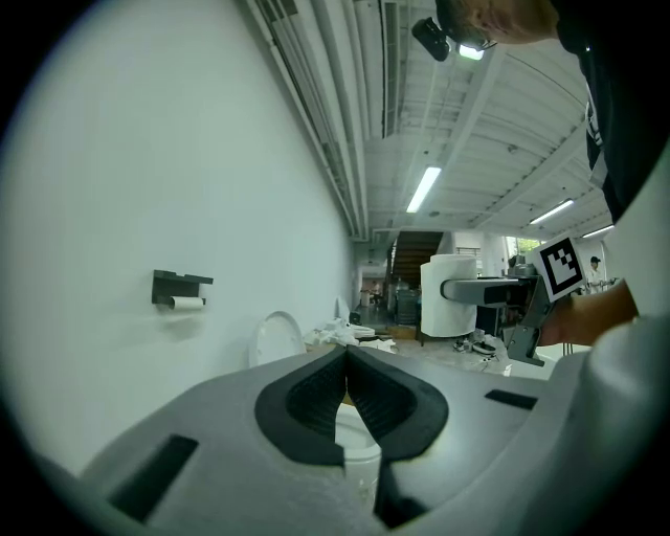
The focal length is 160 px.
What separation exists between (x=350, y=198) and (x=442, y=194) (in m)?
1.879

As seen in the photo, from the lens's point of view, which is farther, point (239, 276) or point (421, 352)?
point (421, 352)

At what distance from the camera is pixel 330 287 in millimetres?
2208

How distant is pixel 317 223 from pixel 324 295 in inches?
34.25

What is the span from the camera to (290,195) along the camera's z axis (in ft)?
3.702

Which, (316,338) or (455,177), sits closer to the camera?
(316,338)

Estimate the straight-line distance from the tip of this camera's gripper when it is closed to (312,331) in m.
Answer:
1.537

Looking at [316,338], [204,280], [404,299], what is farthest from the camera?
[404,299]

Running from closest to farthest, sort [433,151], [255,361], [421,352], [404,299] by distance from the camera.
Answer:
[255,361] < [433,151] < [421,352] < [404,299]

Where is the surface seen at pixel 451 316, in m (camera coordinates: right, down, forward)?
(0.153, 0.070, 0.185)

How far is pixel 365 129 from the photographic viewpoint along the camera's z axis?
1.335m

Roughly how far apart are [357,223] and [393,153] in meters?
1.747

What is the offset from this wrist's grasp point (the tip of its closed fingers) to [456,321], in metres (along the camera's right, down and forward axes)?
(0.152, 0.024, 0.071)

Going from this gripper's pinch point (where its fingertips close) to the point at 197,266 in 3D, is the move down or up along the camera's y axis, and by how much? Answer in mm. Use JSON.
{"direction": "up", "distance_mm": 50}

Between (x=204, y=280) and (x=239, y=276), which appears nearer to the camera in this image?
(x=204, y=280)

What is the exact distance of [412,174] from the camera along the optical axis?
2.258 metres

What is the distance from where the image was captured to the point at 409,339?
316.9 centimetres

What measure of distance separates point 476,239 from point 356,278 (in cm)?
359.5

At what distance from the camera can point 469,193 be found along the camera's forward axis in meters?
2.475

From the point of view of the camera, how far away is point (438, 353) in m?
2.351

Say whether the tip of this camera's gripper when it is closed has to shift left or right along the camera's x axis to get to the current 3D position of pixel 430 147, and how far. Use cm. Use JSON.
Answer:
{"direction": "right", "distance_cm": 123.9}

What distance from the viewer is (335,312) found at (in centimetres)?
248.6

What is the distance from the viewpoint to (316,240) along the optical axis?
1.693m

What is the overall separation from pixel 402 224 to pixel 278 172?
3648 mm

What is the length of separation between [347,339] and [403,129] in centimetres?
242.2

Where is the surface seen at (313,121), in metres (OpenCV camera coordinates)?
(-0.270, -1.458, 1.264)

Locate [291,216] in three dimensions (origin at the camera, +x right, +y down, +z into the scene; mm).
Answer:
(-376, -382, 1163)
